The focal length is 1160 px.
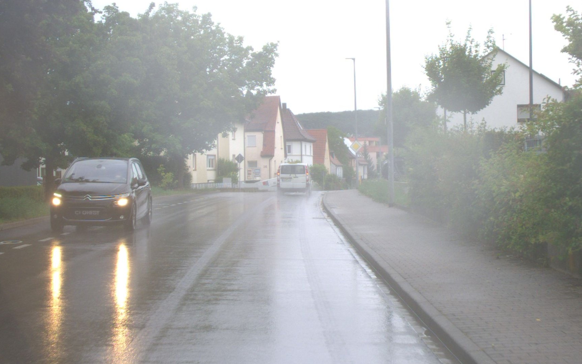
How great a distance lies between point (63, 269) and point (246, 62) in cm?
3406

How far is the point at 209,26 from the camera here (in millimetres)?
67818

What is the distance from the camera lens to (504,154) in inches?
745

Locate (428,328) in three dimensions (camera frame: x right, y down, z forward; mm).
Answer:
(1270, 1342, 10706)

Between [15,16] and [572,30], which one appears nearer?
[572,30]

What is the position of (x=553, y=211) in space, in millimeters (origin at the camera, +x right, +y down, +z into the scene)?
(2940, 327, 13039)

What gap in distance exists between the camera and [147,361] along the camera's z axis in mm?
8981

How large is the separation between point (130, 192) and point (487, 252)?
34.0 ft

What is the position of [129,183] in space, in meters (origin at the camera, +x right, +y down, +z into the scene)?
(-3.58, 0.04, 25.66)

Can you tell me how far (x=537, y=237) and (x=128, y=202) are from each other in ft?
40.1

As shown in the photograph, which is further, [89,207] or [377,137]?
[377,137]

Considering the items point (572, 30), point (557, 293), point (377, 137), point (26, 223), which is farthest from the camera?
point (377, 137)

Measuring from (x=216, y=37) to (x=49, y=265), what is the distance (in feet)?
112

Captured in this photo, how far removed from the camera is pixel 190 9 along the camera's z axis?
67584 millimetres

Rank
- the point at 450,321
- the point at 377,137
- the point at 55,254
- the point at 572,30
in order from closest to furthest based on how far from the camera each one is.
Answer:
the point at 450,321, the point at 572,30, the point at 55,254, the point at 377,137

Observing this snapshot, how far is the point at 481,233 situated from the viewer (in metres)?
20.5

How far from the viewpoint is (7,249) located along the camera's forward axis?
62.7ft

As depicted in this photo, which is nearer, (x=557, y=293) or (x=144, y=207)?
(x=557, y=293)

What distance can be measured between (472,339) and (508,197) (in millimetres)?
7925

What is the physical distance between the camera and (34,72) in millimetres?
26890

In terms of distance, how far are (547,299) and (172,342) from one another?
4.18m

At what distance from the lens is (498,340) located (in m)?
9.17

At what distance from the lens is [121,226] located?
26.3 metres
